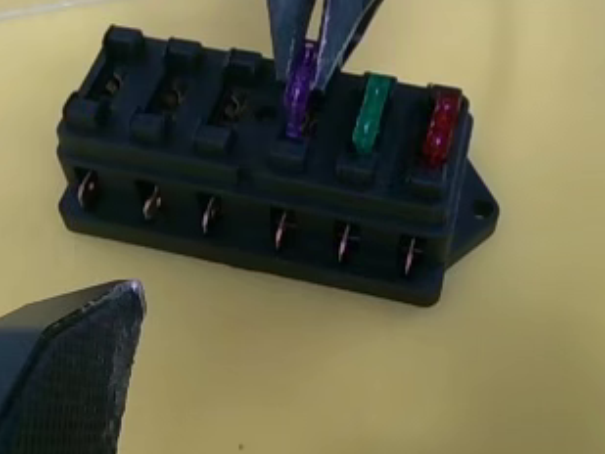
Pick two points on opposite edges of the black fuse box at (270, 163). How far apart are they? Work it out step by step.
Physical size ≈ 10.6 cm
Opposite edges: (61, 122), (497, 209)
Apparent size = √((497 − 61)² + (209 − 122)²) = 445 px
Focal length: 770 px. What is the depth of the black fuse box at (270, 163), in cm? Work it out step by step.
Depth = focal length × physical size / apparent size = 770 × 10.6 / 445 = 18.3 cm
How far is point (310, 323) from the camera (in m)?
0.179
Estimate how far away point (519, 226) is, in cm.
19.3
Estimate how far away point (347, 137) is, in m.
0.173
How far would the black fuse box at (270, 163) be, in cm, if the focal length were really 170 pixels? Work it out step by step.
Depth = focal length × physical size / apparent size = 170 × 10.6 / 445 = 4.0 cm
